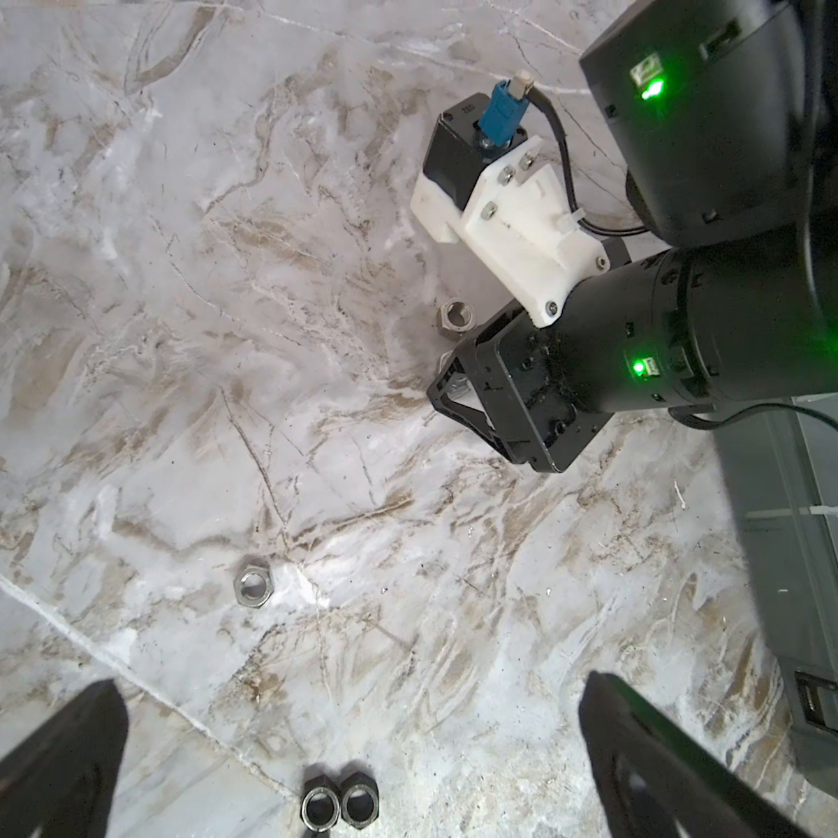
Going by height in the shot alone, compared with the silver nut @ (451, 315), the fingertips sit lower.
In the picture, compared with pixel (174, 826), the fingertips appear higher.
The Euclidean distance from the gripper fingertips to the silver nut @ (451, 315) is 27.3 cm.
